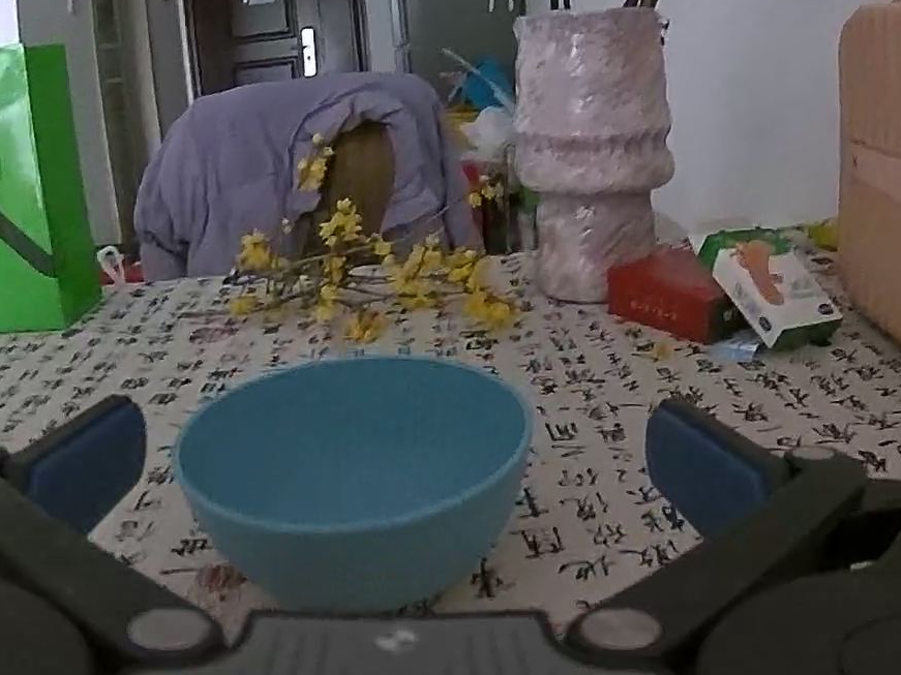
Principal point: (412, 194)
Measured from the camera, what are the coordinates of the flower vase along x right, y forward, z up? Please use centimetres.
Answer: (16.1, 61.8, 8.7)
